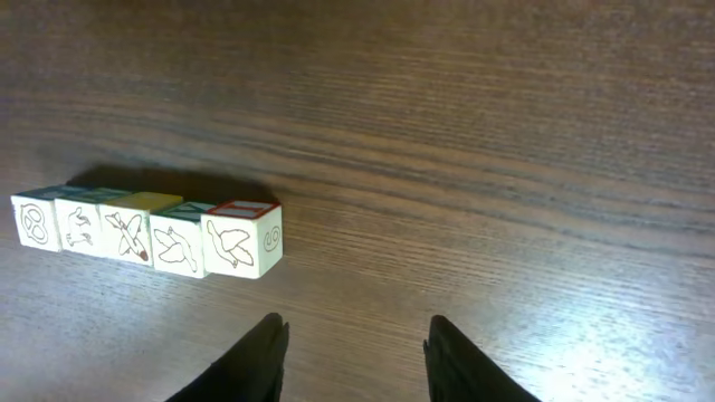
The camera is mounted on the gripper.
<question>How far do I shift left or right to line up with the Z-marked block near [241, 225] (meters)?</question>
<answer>0.052 meters left.</answer>
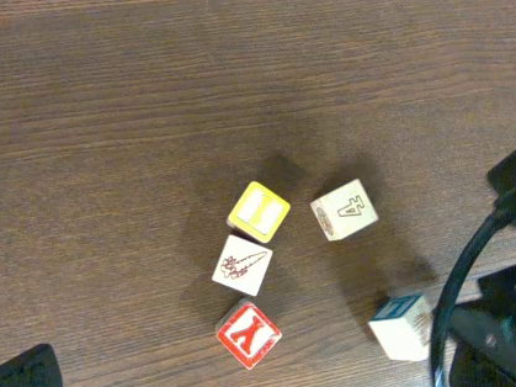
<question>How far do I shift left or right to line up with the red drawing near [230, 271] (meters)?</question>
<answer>0.017 meters left.</answer>
